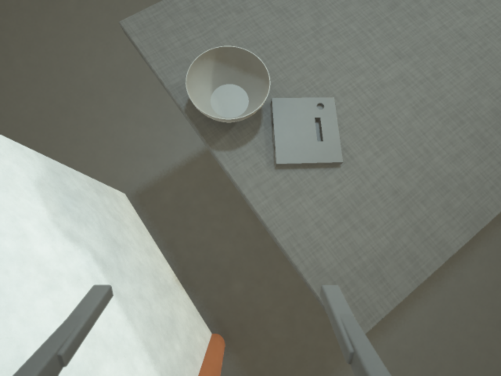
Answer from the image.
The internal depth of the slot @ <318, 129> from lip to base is 11 mm.
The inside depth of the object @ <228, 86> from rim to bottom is 55 mm.
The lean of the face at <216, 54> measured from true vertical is 17 degrees.
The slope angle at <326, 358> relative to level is 0 degrees.
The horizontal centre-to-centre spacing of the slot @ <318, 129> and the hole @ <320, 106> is 47 mm.
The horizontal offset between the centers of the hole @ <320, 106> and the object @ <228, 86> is 168 mm.
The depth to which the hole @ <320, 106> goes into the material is 6 mm.
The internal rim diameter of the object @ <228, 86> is 136 mm.
